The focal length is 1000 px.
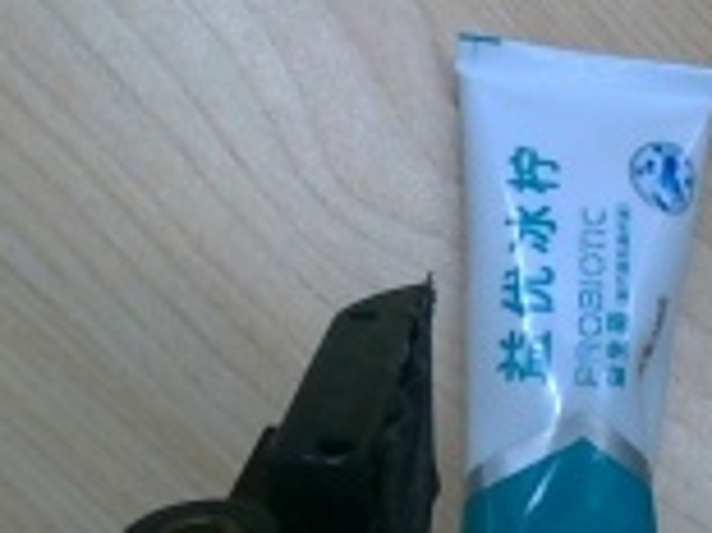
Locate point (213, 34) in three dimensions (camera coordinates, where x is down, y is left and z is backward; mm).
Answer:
(-41, 24, -184)

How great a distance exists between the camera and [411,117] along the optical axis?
0.179 metres

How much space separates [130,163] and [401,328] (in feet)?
0.326

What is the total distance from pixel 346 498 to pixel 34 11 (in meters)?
0.140

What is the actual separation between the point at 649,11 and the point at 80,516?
13.2cm

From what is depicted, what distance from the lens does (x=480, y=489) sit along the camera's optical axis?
0.487ft

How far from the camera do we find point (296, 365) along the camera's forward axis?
0.174 meters

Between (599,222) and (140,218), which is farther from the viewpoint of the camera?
(140,218)

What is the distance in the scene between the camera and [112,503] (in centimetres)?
17.3

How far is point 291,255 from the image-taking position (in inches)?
6.96

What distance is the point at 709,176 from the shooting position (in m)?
0.173

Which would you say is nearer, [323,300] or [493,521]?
[493,521]

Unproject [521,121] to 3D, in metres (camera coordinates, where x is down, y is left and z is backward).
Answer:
(-0.024, -0.027, -0.162)

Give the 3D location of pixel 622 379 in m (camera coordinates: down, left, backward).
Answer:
(0.017, -0.041, -0.149)

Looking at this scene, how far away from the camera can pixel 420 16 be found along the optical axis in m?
0.181

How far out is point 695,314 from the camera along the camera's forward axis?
0.170 meters

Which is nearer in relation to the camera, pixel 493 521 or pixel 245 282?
pixel 493 521

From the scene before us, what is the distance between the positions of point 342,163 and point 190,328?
0.038m

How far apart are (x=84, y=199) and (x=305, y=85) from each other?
42 mm

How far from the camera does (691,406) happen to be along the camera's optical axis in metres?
0.168

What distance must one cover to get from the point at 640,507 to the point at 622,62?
2.94 inches
